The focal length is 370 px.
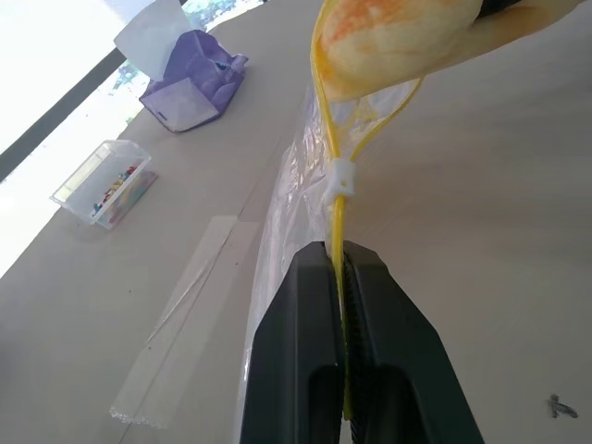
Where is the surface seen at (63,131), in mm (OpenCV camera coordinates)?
(-461, -188, 731)

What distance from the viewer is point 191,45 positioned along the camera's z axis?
1.423ft

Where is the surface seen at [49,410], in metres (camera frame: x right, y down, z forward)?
(-0.179, 0.137, 0.267)

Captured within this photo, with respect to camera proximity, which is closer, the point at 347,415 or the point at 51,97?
the point at 347,415

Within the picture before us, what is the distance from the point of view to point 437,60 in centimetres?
10.8

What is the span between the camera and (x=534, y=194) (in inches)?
6.81

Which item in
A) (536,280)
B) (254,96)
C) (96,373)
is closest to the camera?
(536,280)

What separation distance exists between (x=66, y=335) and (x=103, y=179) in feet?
0.678

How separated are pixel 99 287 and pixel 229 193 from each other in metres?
0.154

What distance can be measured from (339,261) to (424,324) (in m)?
0.024

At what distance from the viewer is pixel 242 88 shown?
464 millimetres

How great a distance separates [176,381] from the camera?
0.221 meters

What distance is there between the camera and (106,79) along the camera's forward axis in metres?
0.761

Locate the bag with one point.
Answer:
(287, 199)

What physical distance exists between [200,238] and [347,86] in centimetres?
21.5

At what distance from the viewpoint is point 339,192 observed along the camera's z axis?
98 mm

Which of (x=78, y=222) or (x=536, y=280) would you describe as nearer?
(x=536, y=280)

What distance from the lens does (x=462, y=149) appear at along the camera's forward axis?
0.697 ft
